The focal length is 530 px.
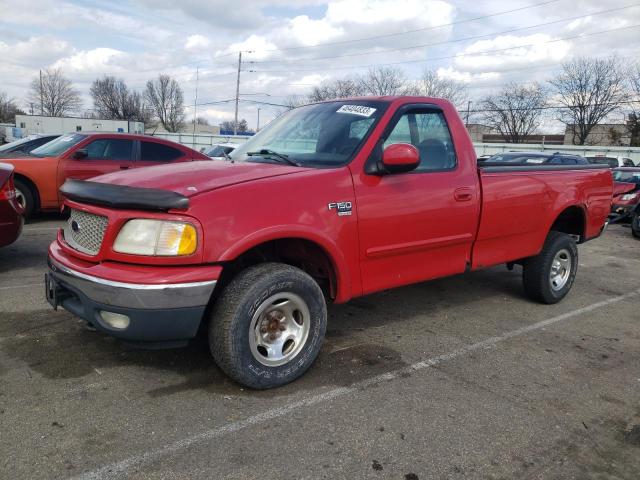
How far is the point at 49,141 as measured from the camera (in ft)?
32.5

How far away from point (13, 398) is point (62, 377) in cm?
33

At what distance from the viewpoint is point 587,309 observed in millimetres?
5621

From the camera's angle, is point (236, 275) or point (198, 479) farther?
point (236, 275)

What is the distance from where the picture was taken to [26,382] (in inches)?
130

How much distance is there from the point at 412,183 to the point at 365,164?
1.49 ft

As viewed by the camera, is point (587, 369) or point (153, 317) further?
point (587, 369)

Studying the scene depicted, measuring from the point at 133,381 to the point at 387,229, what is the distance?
2.00 meters

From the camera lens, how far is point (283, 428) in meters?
2.94

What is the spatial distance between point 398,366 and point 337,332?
0.77m

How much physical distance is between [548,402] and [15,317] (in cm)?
417

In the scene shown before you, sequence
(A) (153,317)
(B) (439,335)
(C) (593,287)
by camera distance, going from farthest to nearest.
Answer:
1. (C) (593,287)
2. (B) (439,335)
3. (A) (153,317)

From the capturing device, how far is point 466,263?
4.63 metres

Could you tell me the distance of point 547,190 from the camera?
204 inches

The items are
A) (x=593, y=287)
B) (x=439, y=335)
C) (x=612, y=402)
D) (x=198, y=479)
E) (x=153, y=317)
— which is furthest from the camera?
(x=593, y=287)

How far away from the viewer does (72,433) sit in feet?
9.12

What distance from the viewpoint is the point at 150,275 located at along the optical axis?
293 cm

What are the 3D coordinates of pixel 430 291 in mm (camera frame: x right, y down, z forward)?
(1234, 575, 5930)

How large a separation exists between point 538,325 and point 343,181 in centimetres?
264

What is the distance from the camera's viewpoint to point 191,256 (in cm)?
298

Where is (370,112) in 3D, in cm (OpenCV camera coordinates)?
(39, -97, 405)

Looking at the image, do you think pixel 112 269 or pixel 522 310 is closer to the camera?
pixel 112 269

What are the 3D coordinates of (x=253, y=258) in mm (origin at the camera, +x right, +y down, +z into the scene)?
(-455, 127, 3635)
